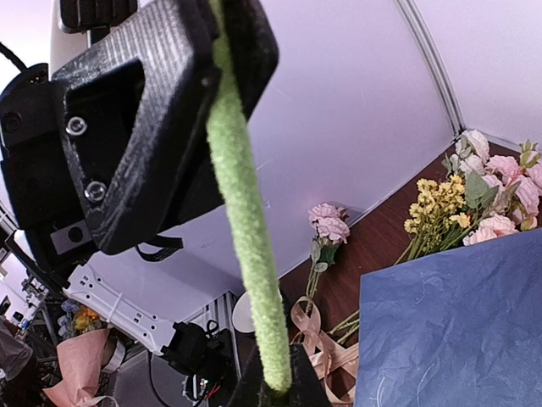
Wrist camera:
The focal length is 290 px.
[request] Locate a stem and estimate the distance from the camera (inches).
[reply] [246, 254], 2.2 in
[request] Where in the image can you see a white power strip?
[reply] not in this picture
